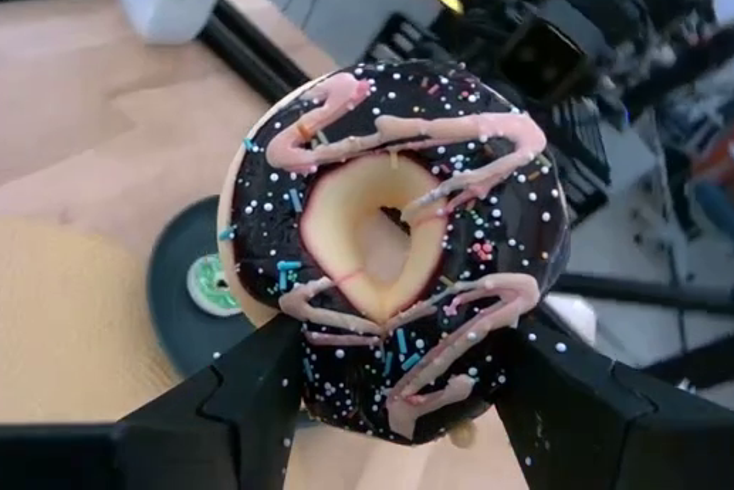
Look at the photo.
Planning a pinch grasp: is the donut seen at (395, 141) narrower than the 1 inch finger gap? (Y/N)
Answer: N
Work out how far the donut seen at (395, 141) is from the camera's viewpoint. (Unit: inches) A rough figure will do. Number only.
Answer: 4
